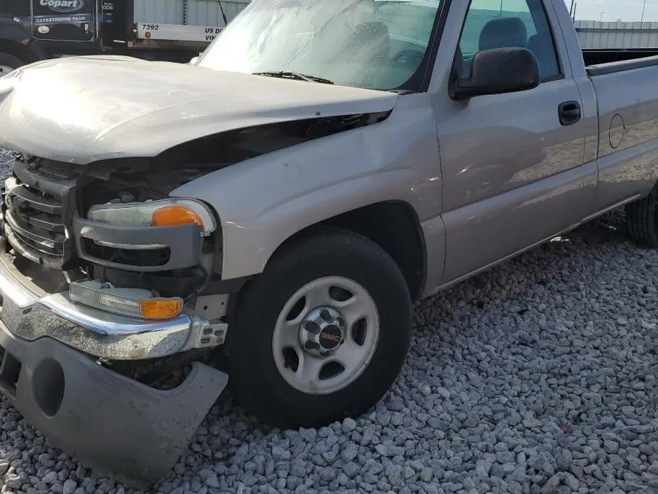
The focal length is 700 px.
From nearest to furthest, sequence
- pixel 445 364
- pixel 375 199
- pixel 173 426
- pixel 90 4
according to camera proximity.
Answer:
pixel 173 426 < pixel 375 199 < pixel 445 364 < pixel 90 4

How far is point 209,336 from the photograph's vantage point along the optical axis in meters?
2.46

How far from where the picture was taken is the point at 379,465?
2.72 metres

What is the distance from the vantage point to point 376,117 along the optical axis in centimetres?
293

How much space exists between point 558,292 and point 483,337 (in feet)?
3.03

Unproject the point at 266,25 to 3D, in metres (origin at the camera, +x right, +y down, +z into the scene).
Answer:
(-0.36, -1.29, 4.02)

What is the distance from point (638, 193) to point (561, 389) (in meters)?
2.07

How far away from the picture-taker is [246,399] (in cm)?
270

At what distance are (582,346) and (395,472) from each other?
5.31 feet

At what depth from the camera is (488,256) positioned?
361cm

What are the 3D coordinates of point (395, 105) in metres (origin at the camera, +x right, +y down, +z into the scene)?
(0.29, -0.60, 2.98)

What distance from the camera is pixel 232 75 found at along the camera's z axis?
3371 millimetres

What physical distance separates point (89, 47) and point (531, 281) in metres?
9.21

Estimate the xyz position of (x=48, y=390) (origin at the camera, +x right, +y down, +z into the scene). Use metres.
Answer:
(-1.05, 0.53, 2.59)

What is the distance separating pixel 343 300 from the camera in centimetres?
292

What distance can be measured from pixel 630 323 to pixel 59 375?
3148 mm

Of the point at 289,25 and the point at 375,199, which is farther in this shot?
the point at 289,25

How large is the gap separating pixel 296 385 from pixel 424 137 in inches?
47.1

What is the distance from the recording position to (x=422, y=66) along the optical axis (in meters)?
3.20

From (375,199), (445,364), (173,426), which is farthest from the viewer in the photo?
(445,364)

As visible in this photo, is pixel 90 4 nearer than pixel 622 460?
No

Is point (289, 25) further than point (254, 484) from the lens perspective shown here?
Yes

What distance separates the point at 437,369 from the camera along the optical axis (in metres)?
3.50
